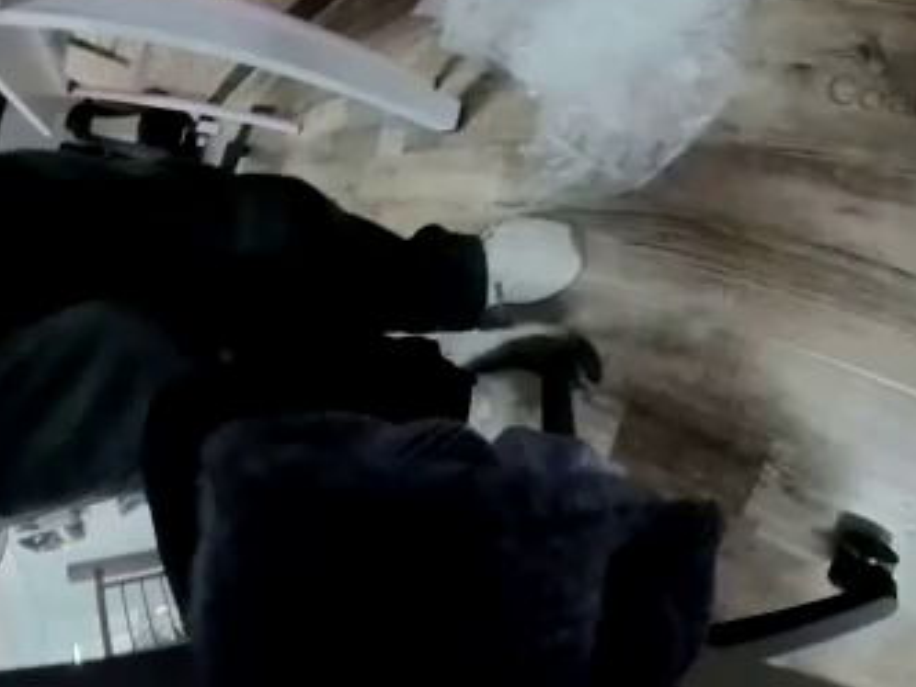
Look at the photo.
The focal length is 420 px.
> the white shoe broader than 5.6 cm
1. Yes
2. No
1
